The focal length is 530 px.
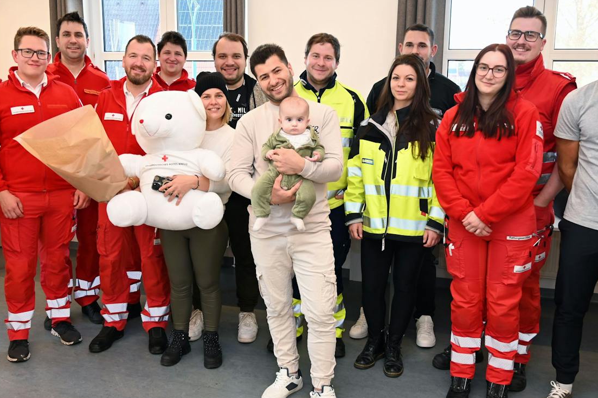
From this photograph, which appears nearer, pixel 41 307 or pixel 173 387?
pixel 173 387

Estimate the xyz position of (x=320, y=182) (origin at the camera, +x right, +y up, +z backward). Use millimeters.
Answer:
(93, 75, -2319)

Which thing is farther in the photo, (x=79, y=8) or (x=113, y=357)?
(x=79, y=8)

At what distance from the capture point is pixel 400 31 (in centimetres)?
410

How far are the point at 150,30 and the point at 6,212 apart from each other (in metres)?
2.97

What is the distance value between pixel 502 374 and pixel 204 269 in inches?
59.1

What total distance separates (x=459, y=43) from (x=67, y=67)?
10.2ft

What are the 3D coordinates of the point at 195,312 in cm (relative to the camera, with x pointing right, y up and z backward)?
(-64, -69, -327)

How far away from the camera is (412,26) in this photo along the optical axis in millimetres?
3130

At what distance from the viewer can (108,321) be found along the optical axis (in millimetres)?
3071

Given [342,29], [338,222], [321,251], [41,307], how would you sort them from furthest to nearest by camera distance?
[342,29] → [41,307] → [338,222] → [321,251]

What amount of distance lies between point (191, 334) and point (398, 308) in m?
1.22

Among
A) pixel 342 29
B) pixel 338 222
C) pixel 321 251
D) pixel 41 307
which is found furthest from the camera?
pixel 342 29

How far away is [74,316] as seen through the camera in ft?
11.4

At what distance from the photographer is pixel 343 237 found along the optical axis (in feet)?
9.64

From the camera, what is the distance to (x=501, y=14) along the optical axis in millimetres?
4328

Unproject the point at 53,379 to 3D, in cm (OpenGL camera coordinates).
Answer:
(-126, -92, -270)

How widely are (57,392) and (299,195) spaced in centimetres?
157

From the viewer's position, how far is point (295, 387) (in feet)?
8.48

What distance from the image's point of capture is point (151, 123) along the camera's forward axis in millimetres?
2456

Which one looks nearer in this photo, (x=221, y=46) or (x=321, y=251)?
(x=321, y=251)

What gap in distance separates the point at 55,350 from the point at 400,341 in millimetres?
1940

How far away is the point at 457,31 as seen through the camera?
4437mm
